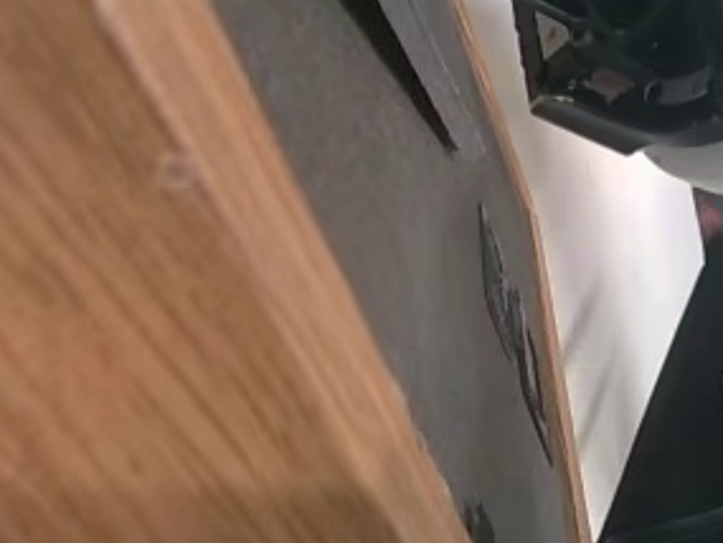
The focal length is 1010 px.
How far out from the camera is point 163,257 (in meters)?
0.05

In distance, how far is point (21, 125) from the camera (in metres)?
0.05

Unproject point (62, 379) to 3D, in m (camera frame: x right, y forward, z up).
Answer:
(-0.016, 0.055, -0.006)

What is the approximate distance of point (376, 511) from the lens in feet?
0.18

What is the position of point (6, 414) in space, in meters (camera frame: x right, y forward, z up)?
(-0.019, 0.055, -0.008)

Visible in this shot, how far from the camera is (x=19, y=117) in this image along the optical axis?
4.9cm

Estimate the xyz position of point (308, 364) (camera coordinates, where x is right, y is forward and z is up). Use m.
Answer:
(-0.003, 0.053, -0.005)

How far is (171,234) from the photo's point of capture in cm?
5.1

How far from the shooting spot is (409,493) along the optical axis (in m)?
0.06

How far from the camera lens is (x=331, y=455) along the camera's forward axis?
0.174 ft

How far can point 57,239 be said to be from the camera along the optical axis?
0.170 feet

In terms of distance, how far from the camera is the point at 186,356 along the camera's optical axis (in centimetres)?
5.4
